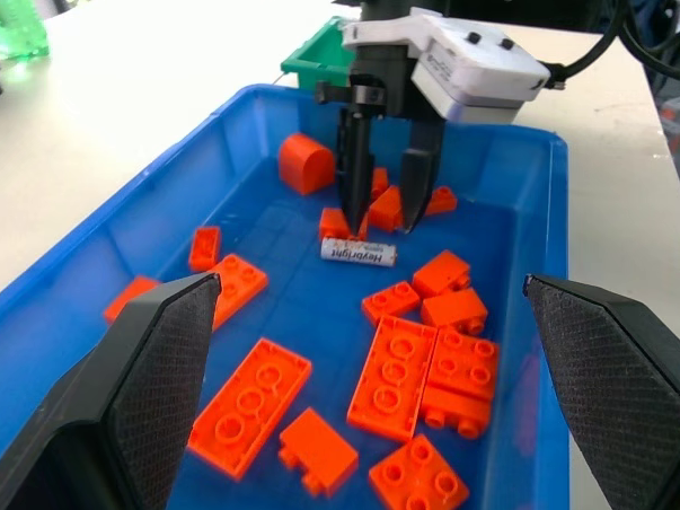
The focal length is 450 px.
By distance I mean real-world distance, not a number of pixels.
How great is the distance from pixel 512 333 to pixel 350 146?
13.4cm

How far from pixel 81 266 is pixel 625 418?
0.758 ft

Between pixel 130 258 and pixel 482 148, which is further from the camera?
pixel 482 148

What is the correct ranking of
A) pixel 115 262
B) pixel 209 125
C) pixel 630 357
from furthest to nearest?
pixel 209 125
pixel 115 262
pixel 630 357

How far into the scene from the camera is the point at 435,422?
7.81 inches

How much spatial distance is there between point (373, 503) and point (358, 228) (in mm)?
151

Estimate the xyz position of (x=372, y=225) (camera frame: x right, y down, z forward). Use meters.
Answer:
(0.022, -0.020, 0.300)

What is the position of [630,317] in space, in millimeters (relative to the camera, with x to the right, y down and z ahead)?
(48, 10, 72)

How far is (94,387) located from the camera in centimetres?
5.8

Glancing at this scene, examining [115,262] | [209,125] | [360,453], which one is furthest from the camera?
[209,125]

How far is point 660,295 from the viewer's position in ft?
0.866

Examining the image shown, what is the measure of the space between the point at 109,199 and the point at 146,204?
0.82 inches

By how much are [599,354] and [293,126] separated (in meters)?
0.297

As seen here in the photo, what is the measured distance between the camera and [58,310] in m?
0.209

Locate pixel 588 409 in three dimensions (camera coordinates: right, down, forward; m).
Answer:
(0.044, 0.027, 0.077)

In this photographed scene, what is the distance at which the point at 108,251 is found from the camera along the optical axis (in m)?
0.232

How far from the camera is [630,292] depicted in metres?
0.263

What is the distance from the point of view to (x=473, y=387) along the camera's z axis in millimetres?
197

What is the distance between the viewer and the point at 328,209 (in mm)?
297

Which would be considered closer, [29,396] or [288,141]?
[29,396]

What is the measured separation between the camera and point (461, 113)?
18.0cm

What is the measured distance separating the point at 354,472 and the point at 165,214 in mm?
182
